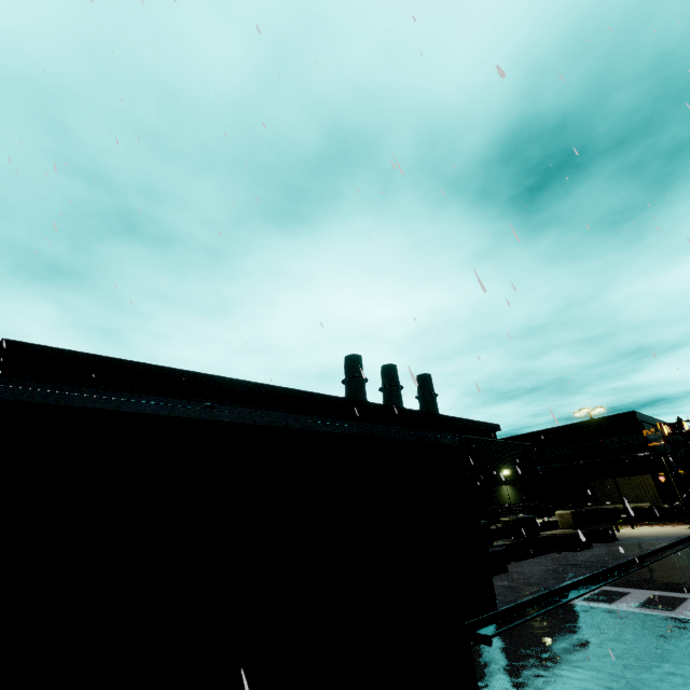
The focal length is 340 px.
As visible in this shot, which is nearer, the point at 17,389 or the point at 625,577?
the point at 17,389

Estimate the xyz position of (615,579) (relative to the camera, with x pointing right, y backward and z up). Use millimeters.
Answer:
(9779, -12492, -8491)

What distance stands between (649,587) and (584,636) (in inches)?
243

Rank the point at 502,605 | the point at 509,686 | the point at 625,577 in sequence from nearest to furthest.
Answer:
the point at 509,686 < the point at 502,605 < the point at 625,577

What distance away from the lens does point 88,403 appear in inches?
133

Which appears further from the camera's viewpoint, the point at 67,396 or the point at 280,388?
the point at 280,388

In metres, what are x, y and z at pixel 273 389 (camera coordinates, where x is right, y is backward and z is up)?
(-4.83, -23.23, -3.01)

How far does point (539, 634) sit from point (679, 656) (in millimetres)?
2481

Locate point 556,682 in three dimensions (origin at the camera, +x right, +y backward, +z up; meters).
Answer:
(3.56, -5.80, -5.68)

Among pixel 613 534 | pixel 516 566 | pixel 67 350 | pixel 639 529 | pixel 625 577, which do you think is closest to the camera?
pixel 625 577

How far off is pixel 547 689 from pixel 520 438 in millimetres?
47255

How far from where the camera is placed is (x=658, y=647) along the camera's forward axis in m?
6.88

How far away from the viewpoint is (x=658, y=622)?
26.9 feet

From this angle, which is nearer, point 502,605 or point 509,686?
point 509,686

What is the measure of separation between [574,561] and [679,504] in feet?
59.3

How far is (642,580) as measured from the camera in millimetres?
12289

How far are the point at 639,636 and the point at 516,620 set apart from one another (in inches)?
98.4

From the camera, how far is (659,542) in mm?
19250

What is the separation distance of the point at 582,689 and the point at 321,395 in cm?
2083

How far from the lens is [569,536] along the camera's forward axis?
18.2 m

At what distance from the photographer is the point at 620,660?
21.1 feet

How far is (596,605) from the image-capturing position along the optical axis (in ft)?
32.2

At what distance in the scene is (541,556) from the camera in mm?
17172
